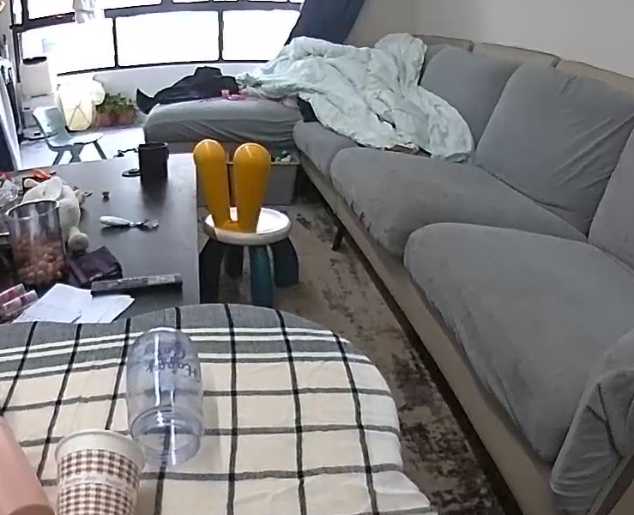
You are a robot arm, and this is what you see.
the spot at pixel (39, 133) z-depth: 3.64 m
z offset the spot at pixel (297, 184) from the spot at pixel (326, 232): 0.36 m
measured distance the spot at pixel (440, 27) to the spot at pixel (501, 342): 2.70 m
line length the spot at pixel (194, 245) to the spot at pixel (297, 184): 1.57 m
